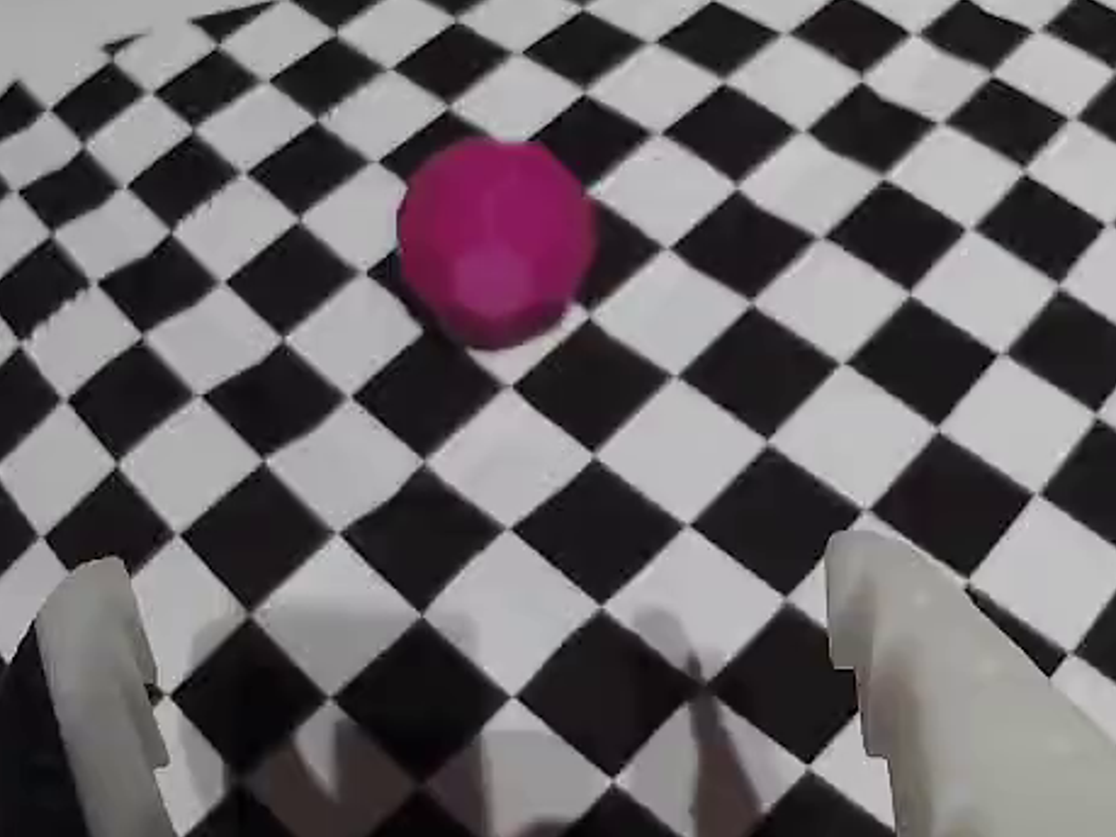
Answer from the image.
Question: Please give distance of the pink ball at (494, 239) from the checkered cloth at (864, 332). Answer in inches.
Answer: Roughly 2.6 inches.

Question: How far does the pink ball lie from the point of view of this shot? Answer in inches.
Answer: That's 8.1 inches.

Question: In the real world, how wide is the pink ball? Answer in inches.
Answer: It measures about 1.4 inches.

